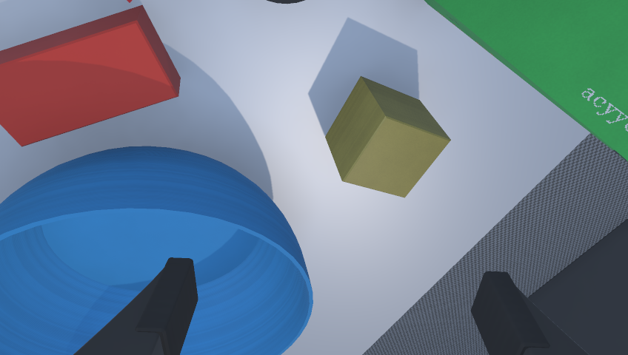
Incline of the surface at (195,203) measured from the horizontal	90°
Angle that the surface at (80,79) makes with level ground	0°
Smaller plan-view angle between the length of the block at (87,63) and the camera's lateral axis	14°
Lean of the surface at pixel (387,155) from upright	90°
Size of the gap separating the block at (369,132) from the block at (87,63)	10.6 cm
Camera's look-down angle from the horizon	48°
